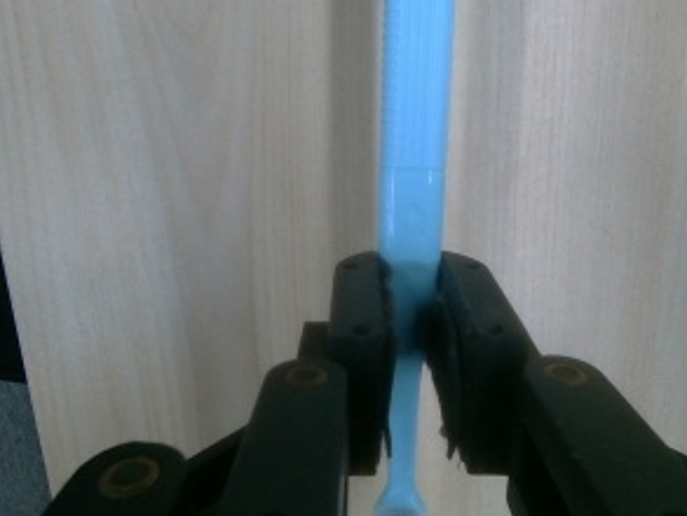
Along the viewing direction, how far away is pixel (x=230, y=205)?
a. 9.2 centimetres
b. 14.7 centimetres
b
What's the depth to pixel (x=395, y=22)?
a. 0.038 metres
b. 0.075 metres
b
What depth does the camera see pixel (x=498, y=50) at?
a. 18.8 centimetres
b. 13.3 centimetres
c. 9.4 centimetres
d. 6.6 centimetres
b
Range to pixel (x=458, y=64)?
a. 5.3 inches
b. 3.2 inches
a
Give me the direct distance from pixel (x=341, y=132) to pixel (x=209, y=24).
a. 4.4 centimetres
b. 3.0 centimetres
a
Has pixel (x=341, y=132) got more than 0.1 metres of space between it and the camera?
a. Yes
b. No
a
